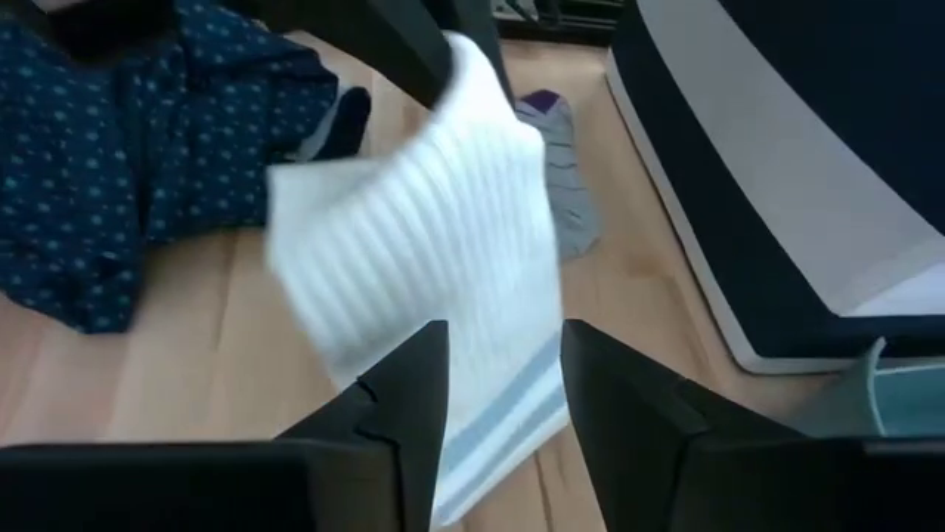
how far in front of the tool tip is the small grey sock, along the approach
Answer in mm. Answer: 271
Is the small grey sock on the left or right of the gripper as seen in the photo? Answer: right
